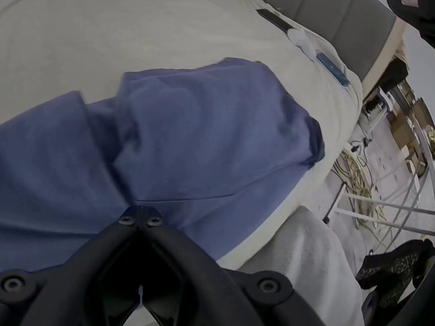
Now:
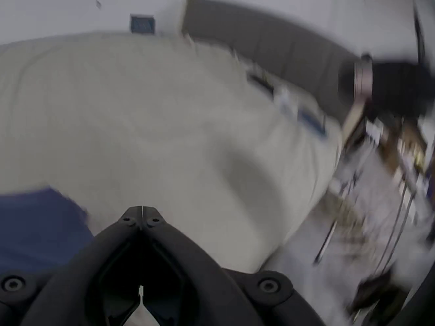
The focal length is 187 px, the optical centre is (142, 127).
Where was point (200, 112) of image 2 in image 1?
[198, 34]
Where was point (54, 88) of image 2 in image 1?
[27, 21]
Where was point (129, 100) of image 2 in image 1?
[109, 22]
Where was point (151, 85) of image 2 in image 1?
[141, 9]
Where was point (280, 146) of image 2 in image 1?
[299, 82]
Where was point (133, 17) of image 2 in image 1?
out of view
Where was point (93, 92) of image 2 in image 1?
[69, 18]
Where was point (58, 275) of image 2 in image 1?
on the gripper
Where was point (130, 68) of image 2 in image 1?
out of view
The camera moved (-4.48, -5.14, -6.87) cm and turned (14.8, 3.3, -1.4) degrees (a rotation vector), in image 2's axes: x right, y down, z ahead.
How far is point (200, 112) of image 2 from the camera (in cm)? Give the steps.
Match in image 1: (198, 34)
Lens distortion: too large to triangulate
Estimated depth ≈ 42.1 cm
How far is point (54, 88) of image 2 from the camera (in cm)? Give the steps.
Match in image 1: (27, 21)
Lens distortion: too large to triangulate
Estimated depth ≈ 39.5 cm
